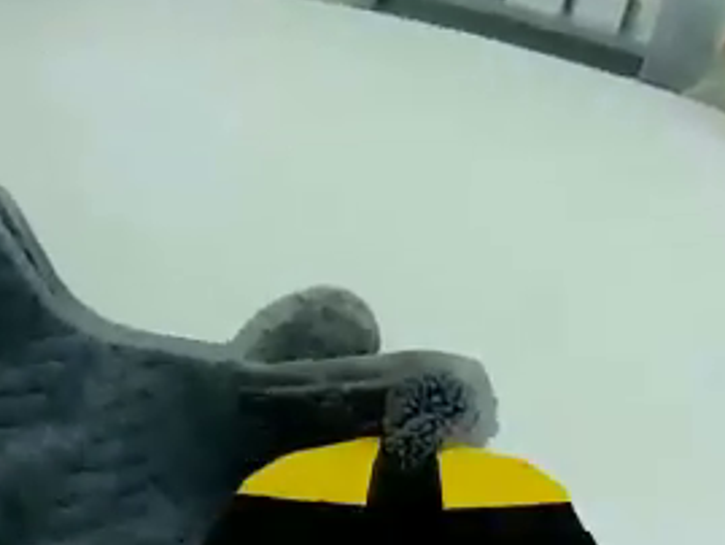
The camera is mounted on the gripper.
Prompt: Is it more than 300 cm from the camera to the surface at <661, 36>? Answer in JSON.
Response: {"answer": false}

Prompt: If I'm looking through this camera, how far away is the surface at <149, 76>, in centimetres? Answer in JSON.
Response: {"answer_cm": 53.8}

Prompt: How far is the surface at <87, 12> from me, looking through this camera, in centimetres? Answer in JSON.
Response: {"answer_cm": 71.9}

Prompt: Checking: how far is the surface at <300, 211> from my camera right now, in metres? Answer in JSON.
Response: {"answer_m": 0.382}

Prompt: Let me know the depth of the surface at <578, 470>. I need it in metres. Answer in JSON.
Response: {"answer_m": 0.239}

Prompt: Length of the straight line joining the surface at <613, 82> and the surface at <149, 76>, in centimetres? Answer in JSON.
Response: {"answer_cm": 82.7}

